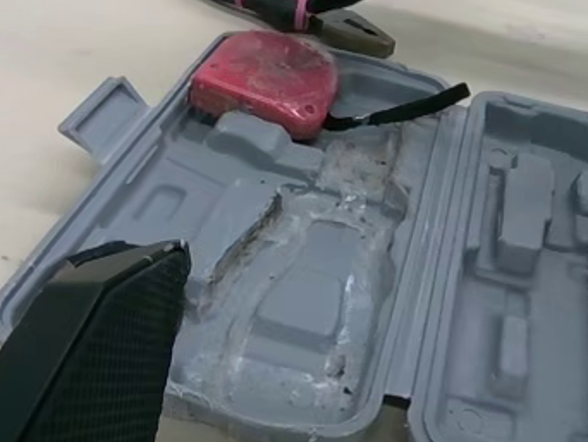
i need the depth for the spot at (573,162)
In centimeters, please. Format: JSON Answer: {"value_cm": 30.2}
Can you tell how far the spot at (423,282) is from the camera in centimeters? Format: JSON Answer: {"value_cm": 23.0}
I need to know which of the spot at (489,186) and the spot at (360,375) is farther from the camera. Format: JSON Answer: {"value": "spot at (489,186)"}
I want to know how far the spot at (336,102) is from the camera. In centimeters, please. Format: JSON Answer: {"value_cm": 32.9}
